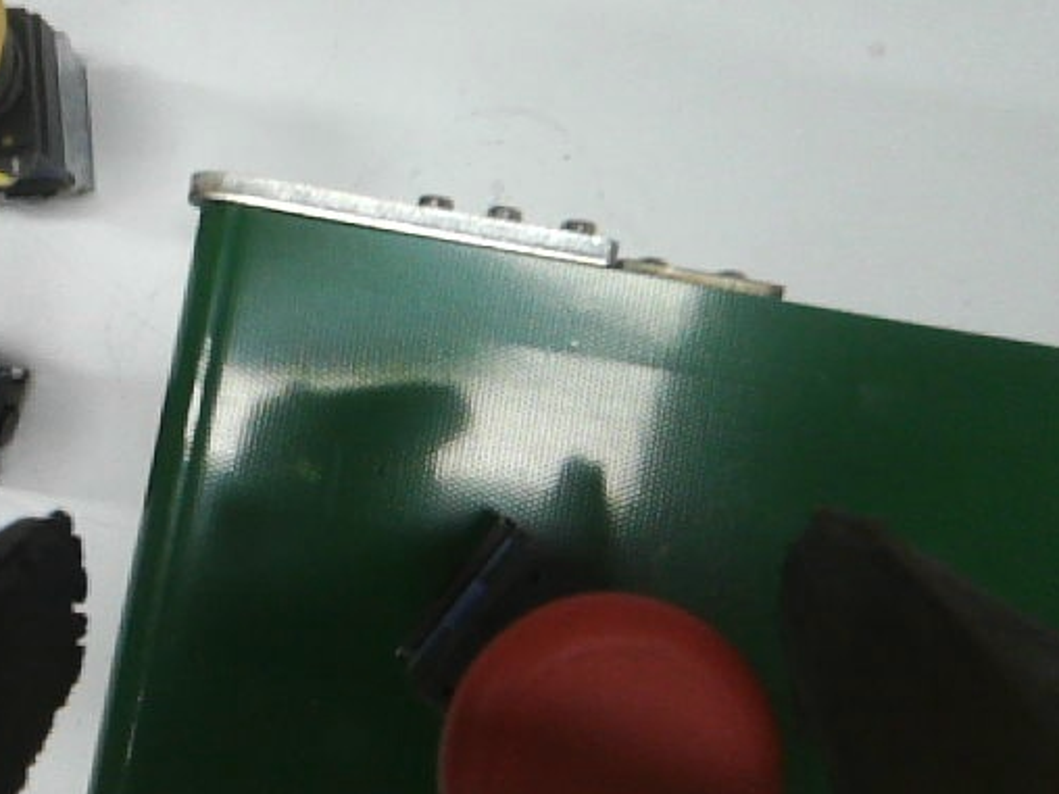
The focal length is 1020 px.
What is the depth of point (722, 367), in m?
0.191
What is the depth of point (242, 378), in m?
0.186
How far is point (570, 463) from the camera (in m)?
0.189
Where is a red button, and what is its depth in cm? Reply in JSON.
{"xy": [611, 761], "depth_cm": 11.7}
